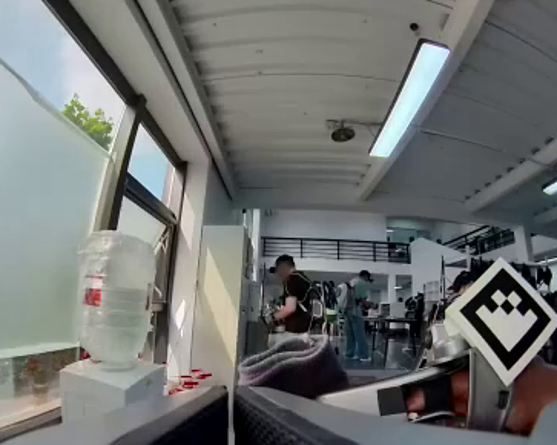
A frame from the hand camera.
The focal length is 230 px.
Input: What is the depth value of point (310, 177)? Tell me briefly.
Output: Estimated at 330 cm.
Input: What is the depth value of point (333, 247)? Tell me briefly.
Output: Estimated at 376 cm.
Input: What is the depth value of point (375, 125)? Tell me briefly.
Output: Estimated at 233 cm.
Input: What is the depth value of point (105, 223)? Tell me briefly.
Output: Estimated at 116 cm.
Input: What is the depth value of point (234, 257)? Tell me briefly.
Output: Estimated at 208 cm.
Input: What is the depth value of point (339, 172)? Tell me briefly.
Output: Estimated at 316 cm.
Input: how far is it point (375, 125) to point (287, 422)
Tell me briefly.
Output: 268 cm or so.
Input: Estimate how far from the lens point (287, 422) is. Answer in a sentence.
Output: That's 6 cm.
